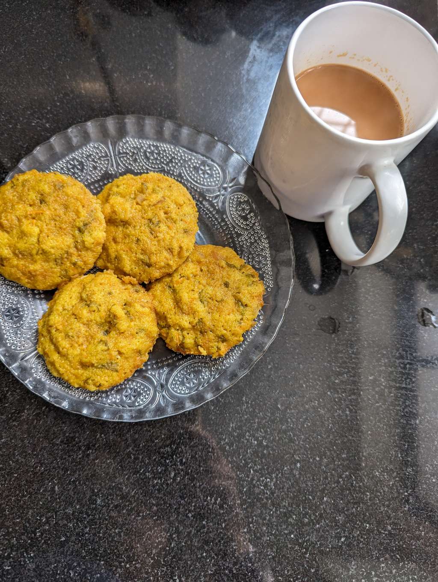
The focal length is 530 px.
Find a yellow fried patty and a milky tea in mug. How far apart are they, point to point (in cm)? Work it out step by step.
Yellow fried patty: at (97, 331), depth ≈ 31.9 cm
Milky tea in mug: at (352, 102), depth ≈ 32.7 cm
Gap across the image ≈ 20.7 cm
Depth gap = 32.7 - 31.9 = 0.8 cm
Distance = √(gap across the image² + depth gap²) = √(20.7² + 0.8²) = 20.7 cm
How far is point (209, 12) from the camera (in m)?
0.410
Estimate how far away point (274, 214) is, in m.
0.359
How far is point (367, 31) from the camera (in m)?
0.310
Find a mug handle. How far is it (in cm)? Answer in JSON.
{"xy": [387, 218], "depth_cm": 28.5}
